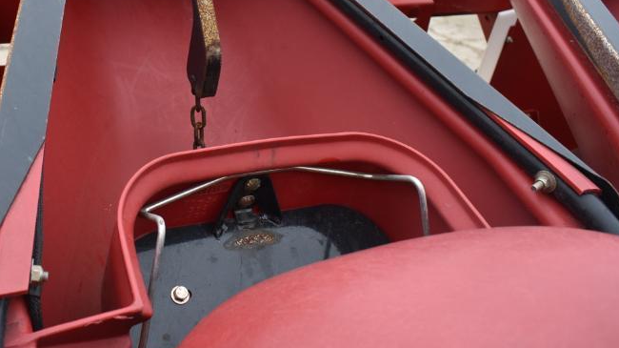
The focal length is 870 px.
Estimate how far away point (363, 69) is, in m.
2.012
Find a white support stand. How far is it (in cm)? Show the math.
Location: (496, 43)
Endpoints: (483, 79), (510, 9)
Size in the image = √((510 − 483)² + (79 − 9)²) = 75 px
Actual size ≈ 24.5 cm
Depth = focal length × actual size / size in the image = 870 × 24.5 / 75 = 284.2 cm
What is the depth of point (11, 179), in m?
1.432
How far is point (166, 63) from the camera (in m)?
2.235
